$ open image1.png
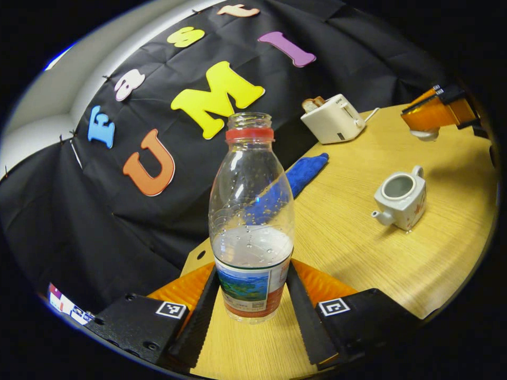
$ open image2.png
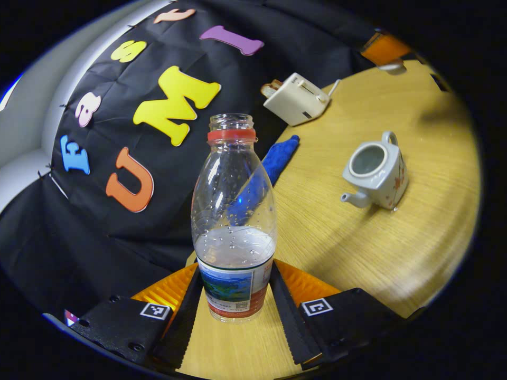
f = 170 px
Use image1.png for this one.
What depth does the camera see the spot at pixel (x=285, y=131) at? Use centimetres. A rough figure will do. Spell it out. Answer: Sixty-four centimetres
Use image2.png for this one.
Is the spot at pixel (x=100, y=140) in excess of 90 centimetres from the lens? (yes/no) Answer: No
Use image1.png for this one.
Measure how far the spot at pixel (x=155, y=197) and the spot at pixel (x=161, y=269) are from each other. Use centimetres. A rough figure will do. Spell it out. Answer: Forty-four centimetres
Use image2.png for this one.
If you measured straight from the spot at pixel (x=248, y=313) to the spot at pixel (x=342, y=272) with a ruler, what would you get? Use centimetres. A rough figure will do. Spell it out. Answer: Eleven centimetres
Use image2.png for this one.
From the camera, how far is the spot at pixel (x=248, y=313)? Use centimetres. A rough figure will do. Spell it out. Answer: Twelve centimetres
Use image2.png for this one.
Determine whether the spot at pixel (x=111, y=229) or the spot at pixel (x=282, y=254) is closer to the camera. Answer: The spot at pixel (x=282, y=254)
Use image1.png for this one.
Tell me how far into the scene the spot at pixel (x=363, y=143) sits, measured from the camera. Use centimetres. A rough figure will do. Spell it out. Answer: Forty-two centimetres
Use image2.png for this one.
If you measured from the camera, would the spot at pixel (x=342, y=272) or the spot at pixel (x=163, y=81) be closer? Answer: The spot at pixel (x=342, y=272)
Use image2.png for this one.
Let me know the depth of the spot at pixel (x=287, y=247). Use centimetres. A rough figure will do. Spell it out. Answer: Twenty-six centimetres
